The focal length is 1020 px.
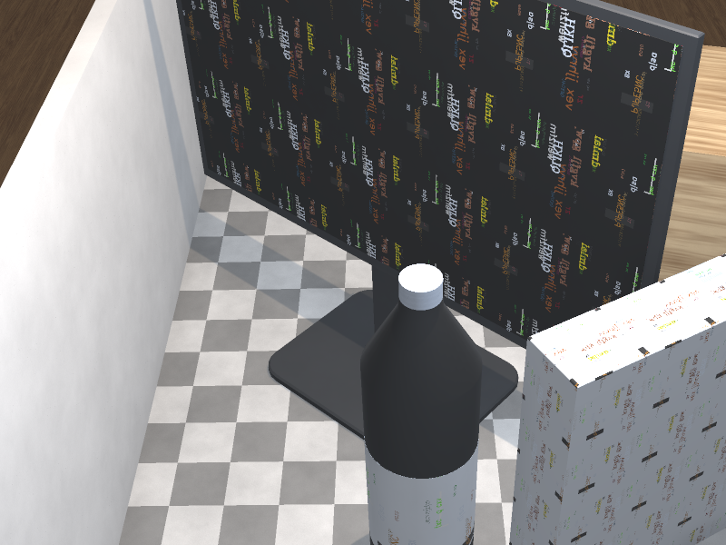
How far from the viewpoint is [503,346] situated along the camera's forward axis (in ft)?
3.54

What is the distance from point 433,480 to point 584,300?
18.4 cm

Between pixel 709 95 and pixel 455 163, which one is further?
pixel 709 95

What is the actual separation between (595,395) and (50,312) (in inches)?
15.30

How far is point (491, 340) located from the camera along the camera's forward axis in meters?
1.09

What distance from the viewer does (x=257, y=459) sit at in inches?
38.35

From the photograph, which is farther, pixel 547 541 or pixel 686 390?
pixel 547 541

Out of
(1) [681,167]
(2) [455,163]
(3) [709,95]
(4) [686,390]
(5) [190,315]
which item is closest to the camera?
(4) [686,390]

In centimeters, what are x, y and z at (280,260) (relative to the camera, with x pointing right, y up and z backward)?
(-9.7, 1.4, -120.7)

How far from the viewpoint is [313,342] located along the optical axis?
108.1 cm

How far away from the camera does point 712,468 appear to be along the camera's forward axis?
81.3 cm

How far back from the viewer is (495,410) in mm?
1011

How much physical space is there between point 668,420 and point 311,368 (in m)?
0.42

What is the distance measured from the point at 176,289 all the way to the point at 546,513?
1.817 feet

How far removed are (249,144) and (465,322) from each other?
0.30 metres

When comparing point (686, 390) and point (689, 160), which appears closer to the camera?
point (686, 390)

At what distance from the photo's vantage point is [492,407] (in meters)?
1.00

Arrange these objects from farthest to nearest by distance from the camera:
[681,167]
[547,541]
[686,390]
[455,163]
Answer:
[681,167] → [455,163] → [547,541] → [686,390]

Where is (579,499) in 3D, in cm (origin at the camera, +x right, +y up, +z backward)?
(15.5, -16.3, -73.4)

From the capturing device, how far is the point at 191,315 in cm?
113.7

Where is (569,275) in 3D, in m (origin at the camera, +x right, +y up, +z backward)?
(0.161, -0.002, -0.795)

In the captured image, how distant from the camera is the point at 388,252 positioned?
0.94 metres

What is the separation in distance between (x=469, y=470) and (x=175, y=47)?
64.2 cm
